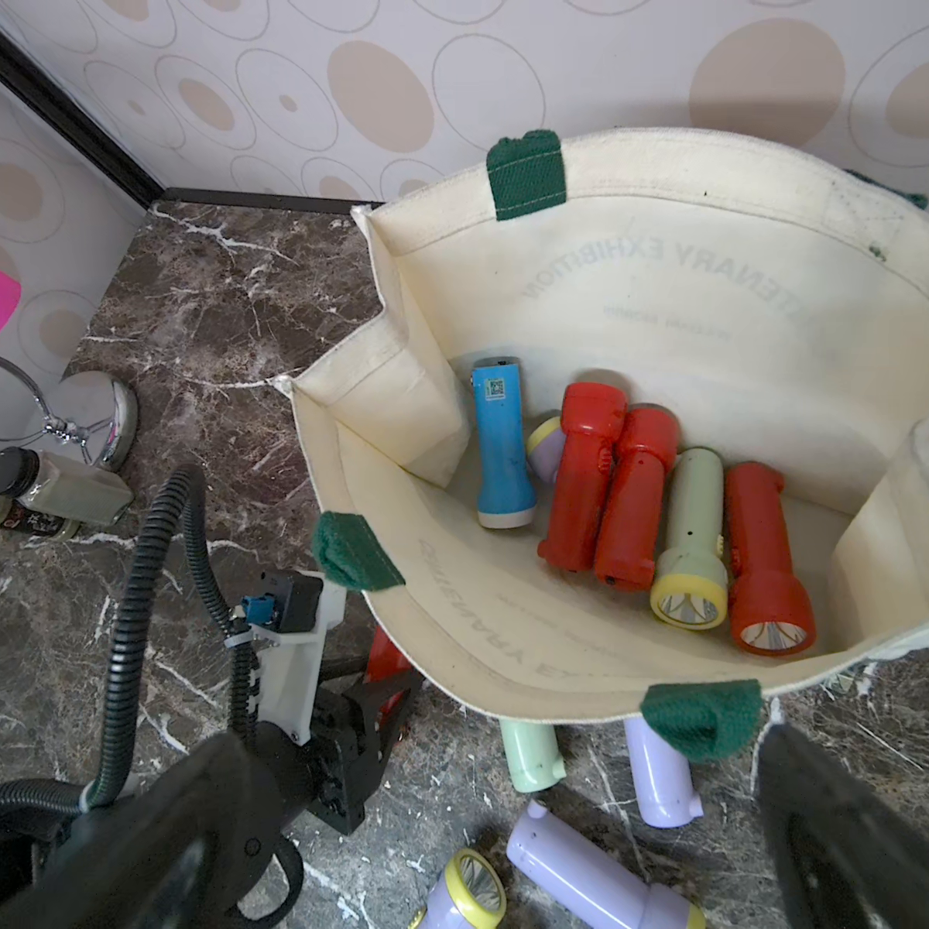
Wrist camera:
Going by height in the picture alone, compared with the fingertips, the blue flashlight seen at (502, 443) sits higher.
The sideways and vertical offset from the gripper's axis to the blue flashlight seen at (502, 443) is 0.002 m to the left and 0.076 m down.
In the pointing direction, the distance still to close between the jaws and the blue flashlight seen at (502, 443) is 0.295 m.
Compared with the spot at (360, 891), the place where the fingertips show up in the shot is higher.
